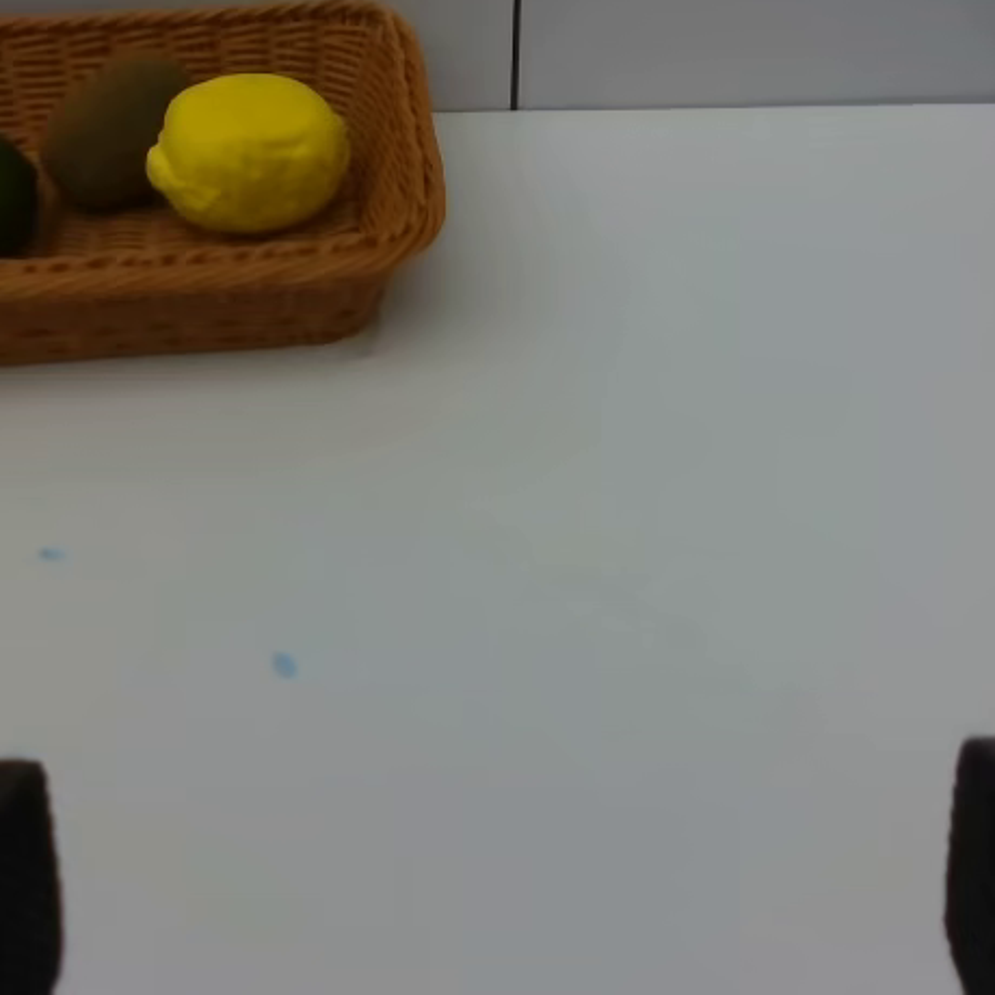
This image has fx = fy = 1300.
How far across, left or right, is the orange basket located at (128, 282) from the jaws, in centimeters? Left 12.4 centimeters
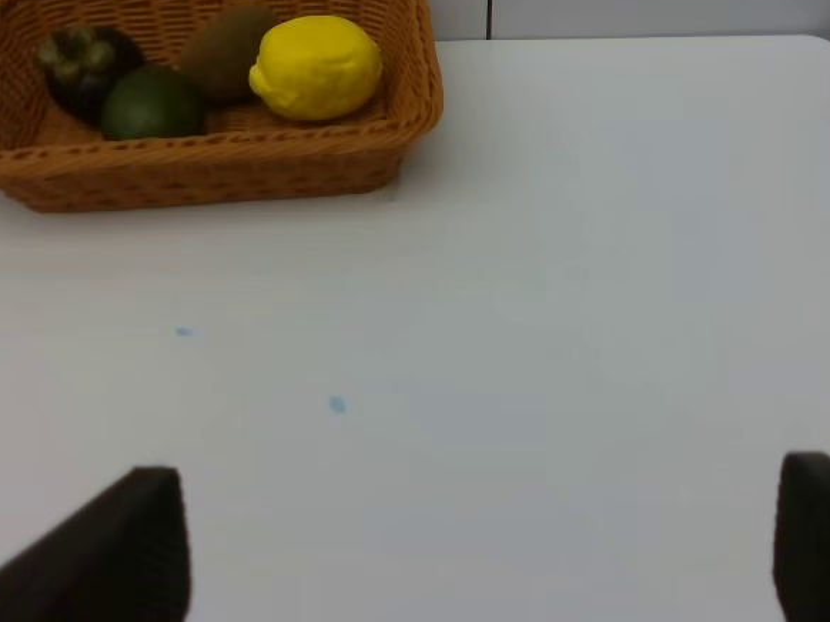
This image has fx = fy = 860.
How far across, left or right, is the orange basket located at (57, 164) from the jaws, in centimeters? Left 21.6 centimeters
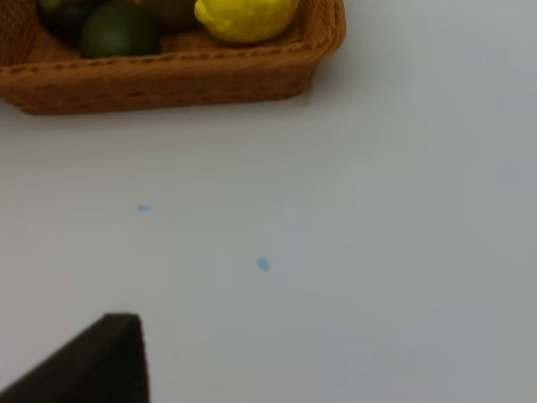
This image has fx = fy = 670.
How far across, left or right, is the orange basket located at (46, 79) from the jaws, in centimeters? Left 21.6 centimeters
